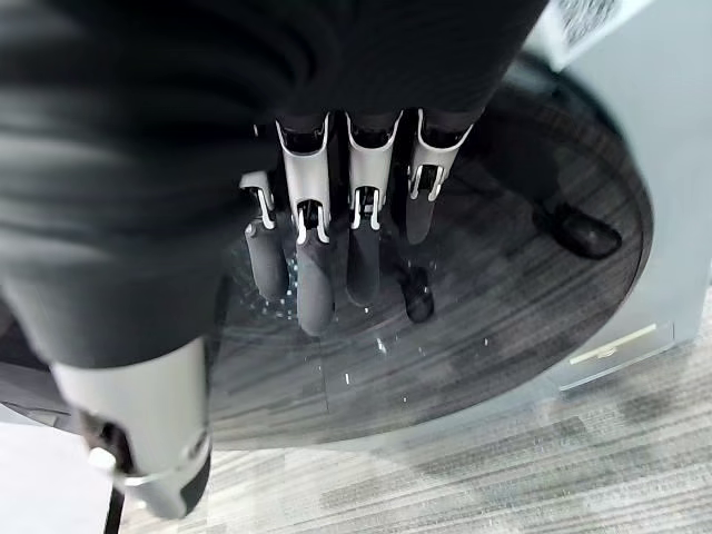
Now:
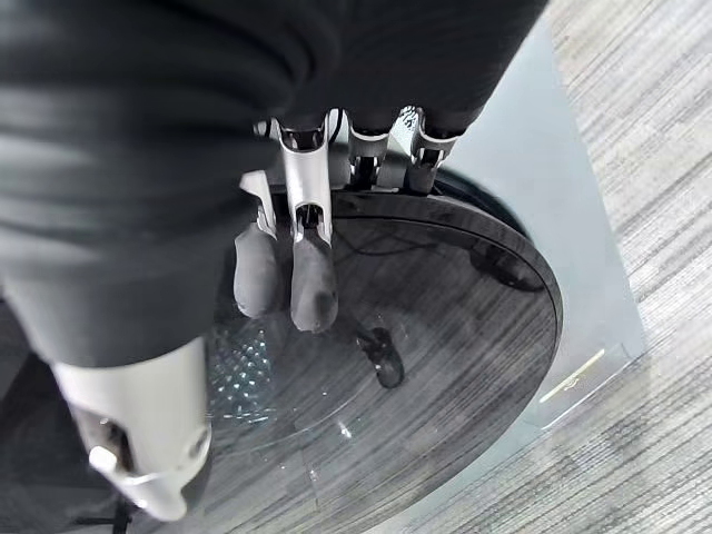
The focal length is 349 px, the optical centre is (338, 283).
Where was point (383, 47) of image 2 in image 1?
on the gripper
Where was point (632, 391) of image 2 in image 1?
[664, 372]
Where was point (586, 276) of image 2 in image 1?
[672, 246]
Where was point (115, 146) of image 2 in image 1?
on the gripper
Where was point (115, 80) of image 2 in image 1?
on the gripper
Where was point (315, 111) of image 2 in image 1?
on the gripper
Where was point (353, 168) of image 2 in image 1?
hidden
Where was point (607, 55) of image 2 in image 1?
out of view
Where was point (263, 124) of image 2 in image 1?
on the gripper
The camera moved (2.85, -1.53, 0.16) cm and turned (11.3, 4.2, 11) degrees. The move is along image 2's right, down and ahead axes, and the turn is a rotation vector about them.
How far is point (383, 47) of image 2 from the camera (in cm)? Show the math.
Same point in image 1: it moves with the camera, so can't triangulate
Depth ≈ 6.1 cm
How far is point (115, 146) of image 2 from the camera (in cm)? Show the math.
Same point in image 1: it moves with the camera, so can't triangulate
Depth ≈ 4.5 cm
